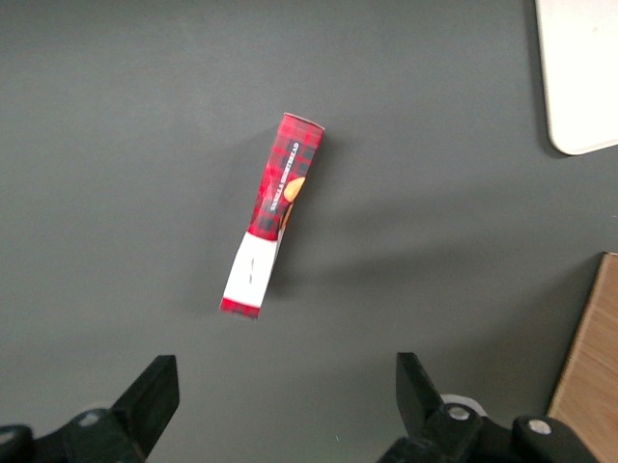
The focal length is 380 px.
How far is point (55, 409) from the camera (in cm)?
51.5
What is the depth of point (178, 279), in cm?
48.0
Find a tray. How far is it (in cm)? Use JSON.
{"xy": [579, 68], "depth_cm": 44.1}
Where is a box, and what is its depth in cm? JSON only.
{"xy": [275, 213], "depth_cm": 36.2}
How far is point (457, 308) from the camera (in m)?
0.51
